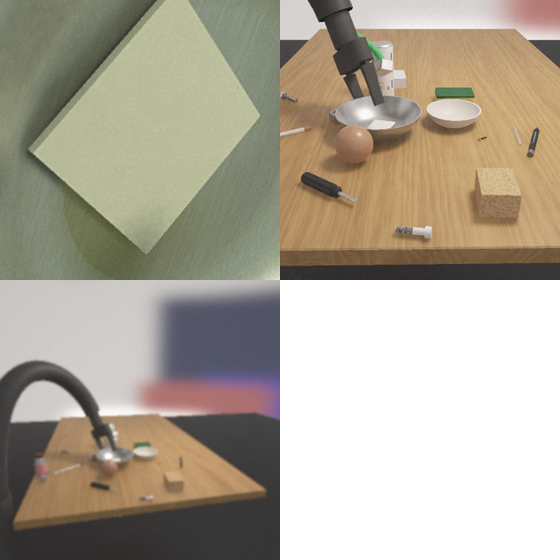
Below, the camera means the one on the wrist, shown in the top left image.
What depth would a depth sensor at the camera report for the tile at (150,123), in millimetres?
114 mm.
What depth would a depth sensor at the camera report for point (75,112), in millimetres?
101 mm.
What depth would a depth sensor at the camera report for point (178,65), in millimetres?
113 mm.
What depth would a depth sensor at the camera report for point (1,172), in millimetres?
92 mm.
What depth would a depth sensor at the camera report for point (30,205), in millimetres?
105 mm.
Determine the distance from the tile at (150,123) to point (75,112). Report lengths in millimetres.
20 mm.
